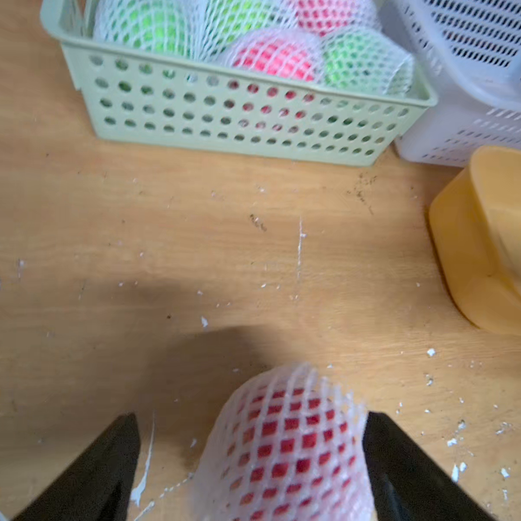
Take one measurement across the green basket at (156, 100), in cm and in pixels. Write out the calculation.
True size ≈ 26.9 cm
Opposite edges: (67, 62), (404, 132)
Apparent size = sqrt((404 - 67)^2 + (132 - 62)^2) = 344 px
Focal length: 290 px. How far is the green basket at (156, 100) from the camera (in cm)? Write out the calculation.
Distance = focal length * true size / apparent size = 290 * 26.9 / 344 = 22.7 cm
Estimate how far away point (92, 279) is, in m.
0.20
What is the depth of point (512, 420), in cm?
23.8
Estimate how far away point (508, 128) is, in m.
0.26
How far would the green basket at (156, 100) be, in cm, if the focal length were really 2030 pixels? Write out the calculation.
Distance = focal length * true size / apparent size = 2030 * 26.9 / 344 = 158.7 cm
